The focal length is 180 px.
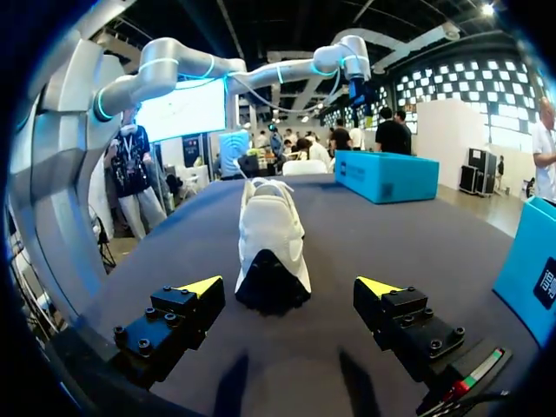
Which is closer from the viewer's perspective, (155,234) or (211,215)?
(155,234)

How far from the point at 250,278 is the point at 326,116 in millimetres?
7695

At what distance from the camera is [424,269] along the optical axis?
21.7 cm

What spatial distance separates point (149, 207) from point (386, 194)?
71.60 inches

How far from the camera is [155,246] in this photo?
1.050 feet

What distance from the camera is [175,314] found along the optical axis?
0.06 m

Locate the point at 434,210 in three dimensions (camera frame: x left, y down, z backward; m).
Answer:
(-0.433, -0.009, -0.422)

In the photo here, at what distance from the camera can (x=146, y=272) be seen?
0.771 feet

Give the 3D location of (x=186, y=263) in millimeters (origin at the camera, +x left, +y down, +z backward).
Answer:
(178, 86, -269)

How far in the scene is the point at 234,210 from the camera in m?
0.51

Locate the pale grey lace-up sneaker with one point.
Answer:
(271,239)

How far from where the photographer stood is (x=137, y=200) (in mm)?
1257

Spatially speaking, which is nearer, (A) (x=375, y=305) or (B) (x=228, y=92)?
(A) (x=375, y=305)

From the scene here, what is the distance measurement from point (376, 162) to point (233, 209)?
1.438 ft

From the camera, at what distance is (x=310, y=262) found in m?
0.27

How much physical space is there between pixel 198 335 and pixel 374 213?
1.502 ft

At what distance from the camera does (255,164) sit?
267.3 cm

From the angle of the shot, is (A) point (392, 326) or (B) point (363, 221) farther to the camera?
(B) point (363, 221)
